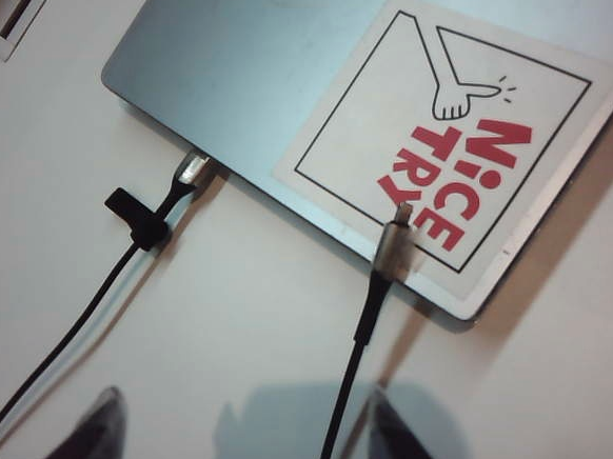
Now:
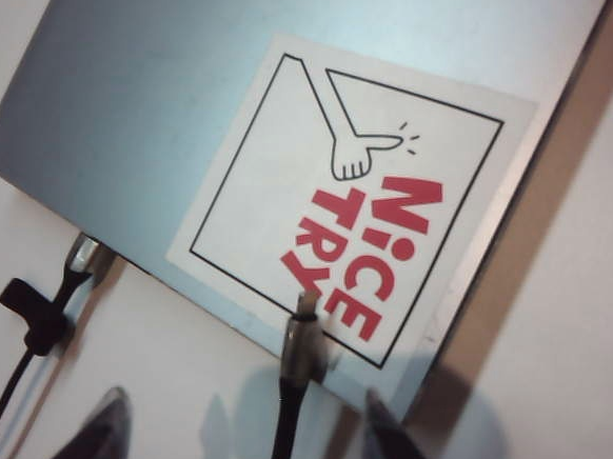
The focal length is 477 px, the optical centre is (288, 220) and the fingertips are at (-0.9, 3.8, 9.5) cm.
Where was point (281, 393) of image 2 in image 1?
[371, 283]
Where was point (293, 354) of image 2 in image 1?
[388, 251]
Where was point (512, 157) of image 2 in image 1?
[595, 111]
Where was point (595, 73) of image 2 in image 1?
out of view
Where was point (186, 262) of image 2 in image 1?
[291, 179]
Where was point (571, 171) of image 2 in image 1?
out of view
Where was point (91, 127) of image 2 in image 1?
[210, 61]
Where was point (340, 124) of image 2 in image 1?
[445, 73]
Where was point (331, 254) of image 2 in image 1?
[424, 179]
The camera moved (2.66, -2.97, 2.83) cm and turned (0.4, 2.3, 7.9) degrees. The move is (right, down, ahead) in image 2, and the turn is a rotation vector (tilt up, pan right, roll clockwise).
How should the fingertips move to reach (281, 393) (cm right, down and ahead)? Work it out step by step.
Match in image 1: (371, 283)
Lens distortion: small
With the camera's turn undone = (371, 283) rotated by (-0.4, -2.3, -7.9) degrees = (360, 275)
Shift in y = 275 - 393 = -118 px
Pixels from centre = 275 - 220 = 55 px
Depth = (focal length · move down - pixels from centre · move ahead) / shift = (477 · (-2.97) - 55 · 2.83) / (-118) = (-1416.69 - 155.65) / (-118) = -1572.34 / (-118) = 13.3 cm
Right of the camera = (x - centre x) · depth / focal length = (281 - 288) · 13.3 / 477 = -0.2 cm
Down from the camera = (y - centre y) · depth / focal length = (393 - 220) · 13.3 / 477 = 4.8 cm
Offset = (right, down, depth) - fingertips = (-0.2, 4.8, 13.3) - (-0.9, 3.8, 9.5) = (0.7, 1.0, 3.8) cm
Between the fingers? no
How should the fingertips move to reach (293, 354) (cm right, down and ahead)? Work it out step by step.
Match in image 1: (388, 251)
Lens distortion: small
With the camera's turn undone = (388, 251) rotated by (-0.4, -2.3, -7.9) degrees = (372, 241)
Shift in y = 241 - 354 = -113 px
Pixels from centre = 241 - 220 = 21 px
Depth = (focal length · move down - pixels from centre · move ahead) / shift = (477 · (-2.97) - 21 · 2.83) / (-113) = (-1416.69 - 59.43) / (-113) = -1476.12 / (-113) = 13.1 cm
Right of the camera = (x - centre x) · depth / focal length = (293 - 288) · 13.1 / 477 = 0.1 cm
Down from the camera = (y - centre y) · depth / focal length = (354 - 220) · 13.1 / 477 = 3.7 cm
Offset = (right, down, depth) - fingertips = (0.1, 3.7, 13.1) - (-0.9, 3.8, 9.5) = (1.0, -0.1, 3.6) cm
Between the fingers? no
